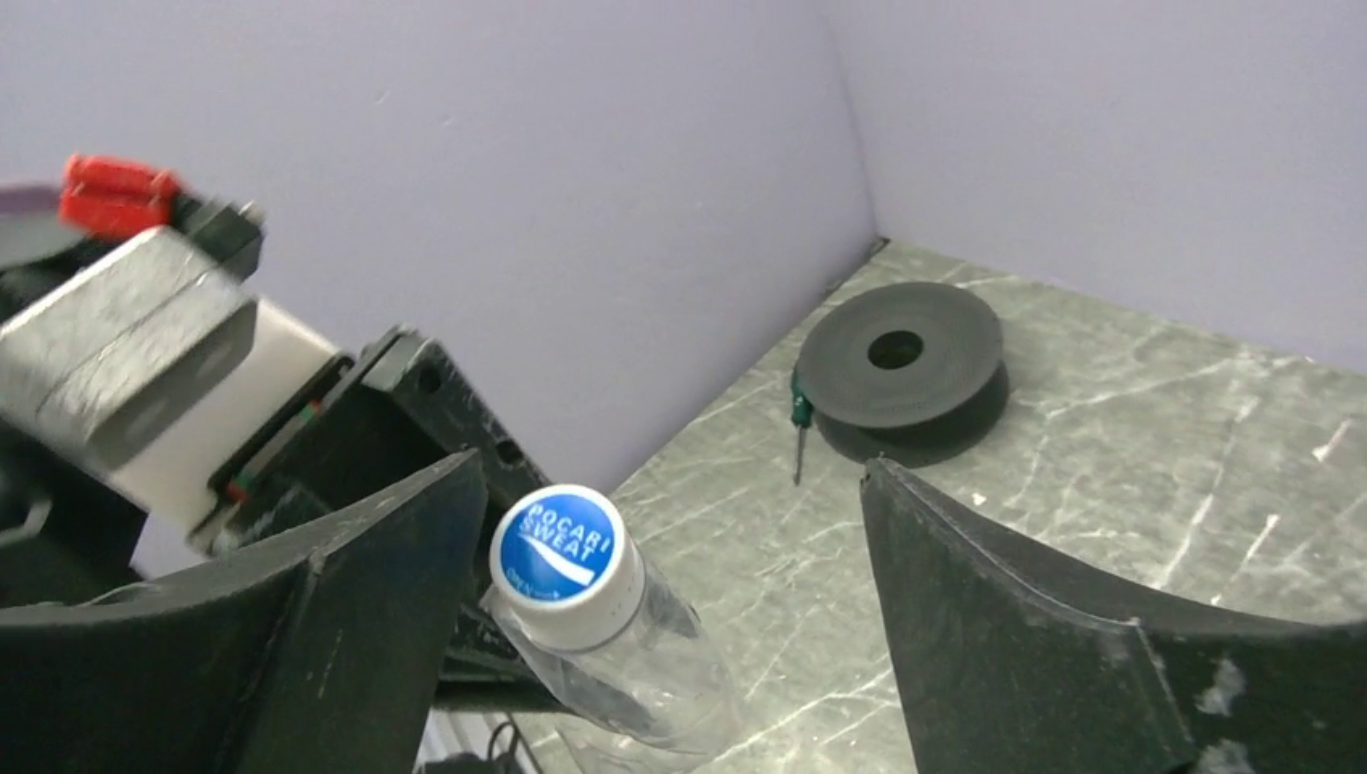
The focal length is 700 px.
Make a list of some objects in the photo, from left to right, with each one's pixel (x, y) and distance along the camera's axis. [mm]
- green screwdriver: [801, 408]; 755 mm
- black round spool: [914, 374]; 658 mm

